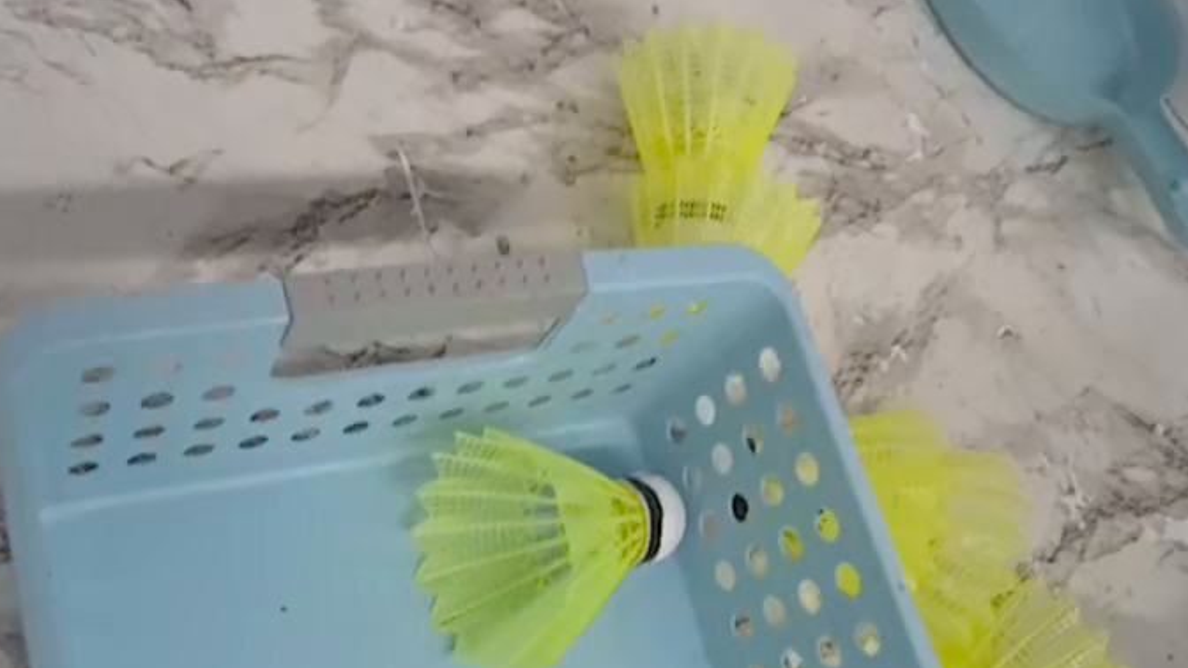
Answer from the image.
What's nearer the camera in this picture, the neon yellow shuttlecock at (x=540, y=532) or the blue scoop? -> The neon yellow shuttlecock.
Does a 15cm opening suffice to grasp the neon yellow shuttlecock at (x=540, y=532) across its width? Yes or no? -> Yes.
